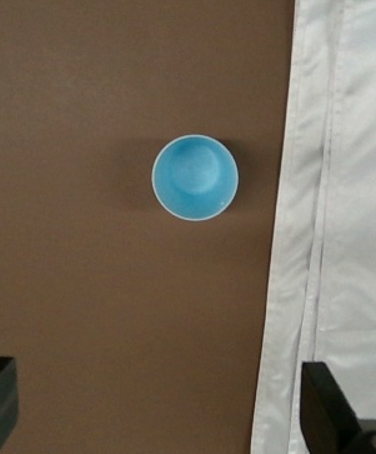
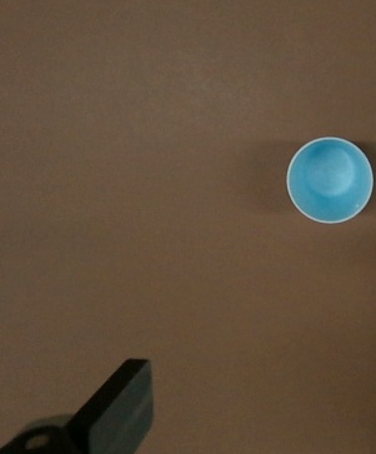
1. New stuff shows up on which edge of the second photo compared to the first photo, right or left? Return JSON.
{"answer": "left"}
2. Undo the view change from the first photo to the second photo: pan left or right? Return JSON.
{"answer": "right"}
